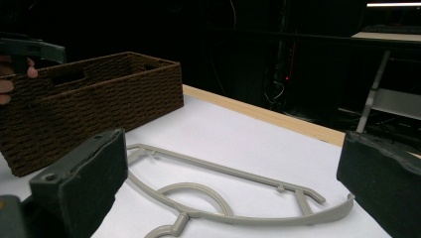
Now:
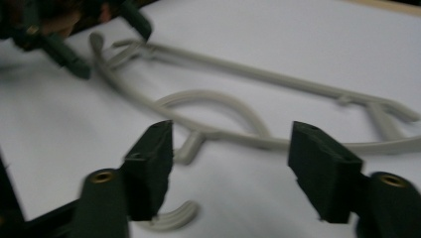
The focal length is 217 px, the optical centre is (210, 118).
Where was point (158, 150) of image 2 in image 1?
on the gripper
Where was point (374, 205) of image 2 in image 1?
on the gripper
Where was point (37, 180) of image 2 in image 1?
out of view
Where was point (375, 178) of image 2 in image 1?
on the gripper
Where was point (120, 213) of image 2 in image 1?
on the gripper
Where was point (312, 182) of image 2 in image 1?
on the gripper
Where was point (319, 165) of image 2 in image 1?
on the gripper
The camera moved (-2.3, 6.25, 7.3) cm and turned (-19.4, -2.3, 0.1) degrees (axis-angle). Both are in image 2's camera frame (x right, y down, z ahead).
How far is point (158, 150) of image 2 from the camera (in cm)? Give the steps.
Match in image 1: it moves with the camera, so can't triangulate
Estimated depth ~ 7.8 cm
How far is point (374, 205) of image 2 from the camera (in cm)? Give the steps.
Match in image 1: it moves with the camera, so can't triangulate
Estimated depth ~ 6.2 cm
